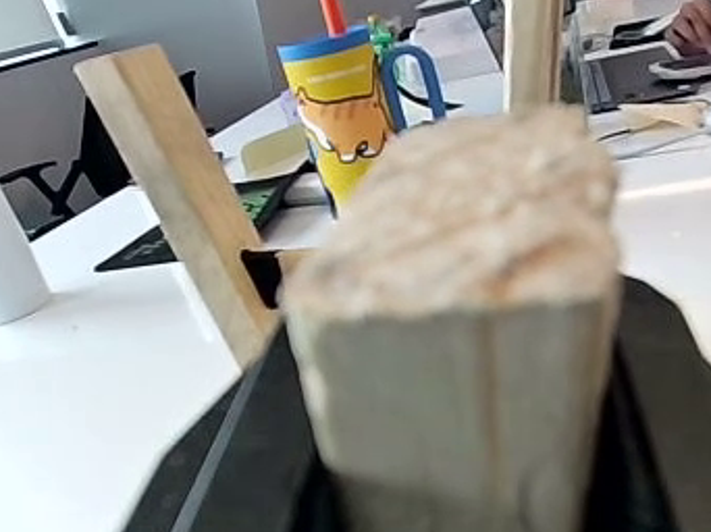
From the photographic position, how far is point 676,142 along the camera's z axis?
66.7cm

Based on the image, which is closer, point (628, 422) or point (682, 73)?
point (628, 422)

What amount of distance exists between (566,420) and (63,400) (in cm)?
55.7

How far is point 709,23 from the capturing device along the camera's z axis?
0.903 metres

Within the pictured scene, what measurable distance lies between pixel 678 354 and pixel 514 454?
0.83 inches

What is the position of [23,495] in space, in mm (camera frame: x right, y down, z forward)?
(-207, 146, 446)

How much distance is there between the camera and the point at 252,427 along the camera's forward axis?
0.066m

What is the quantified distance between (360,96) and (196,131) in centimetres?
43.6

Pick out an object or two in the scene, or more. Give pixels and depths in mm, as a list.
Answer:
- yellow cup [335,113]: 566 mm
- stool leg [456,271]: 60 mm

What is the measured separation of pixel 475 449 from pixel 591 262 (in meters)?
0.022

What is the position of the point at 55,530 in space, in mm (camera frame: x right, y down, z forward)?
(-169, 153, 401)

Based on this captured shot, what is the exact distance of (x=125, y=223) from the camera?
101.4cm

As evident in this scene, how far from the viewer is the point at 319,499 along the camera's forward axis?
2.47 inches

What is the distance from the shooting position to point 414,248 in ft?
0.210

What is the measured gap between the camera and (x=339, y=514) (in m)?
0.066

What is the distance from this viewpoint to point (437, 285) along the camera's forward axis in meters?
0.059

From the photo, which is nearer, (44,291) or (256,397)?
(256,397)
